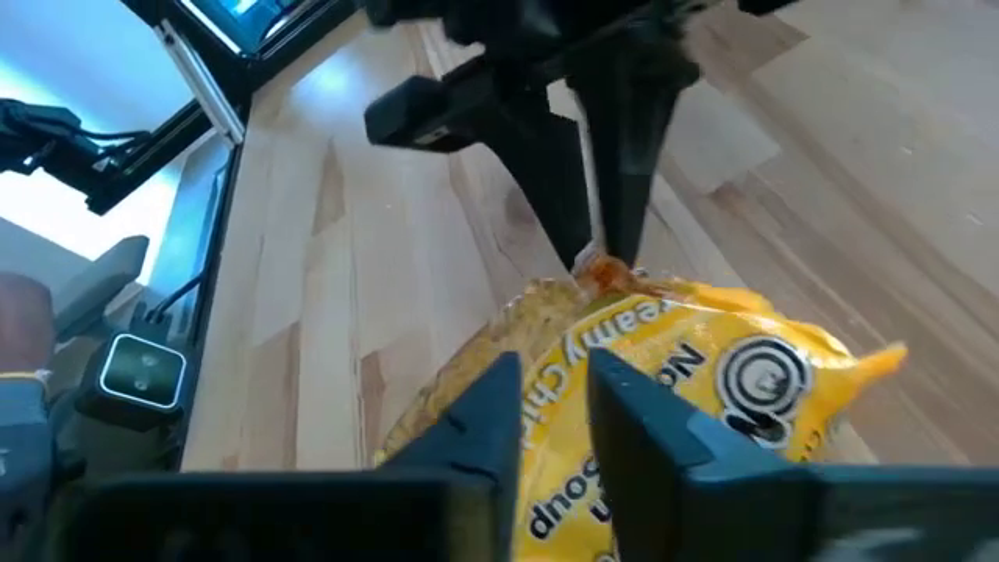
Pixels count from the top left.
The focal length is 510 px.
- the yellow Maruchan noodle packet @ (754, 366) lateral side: right
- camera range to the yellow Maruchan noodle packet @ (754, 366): 13.6 cm
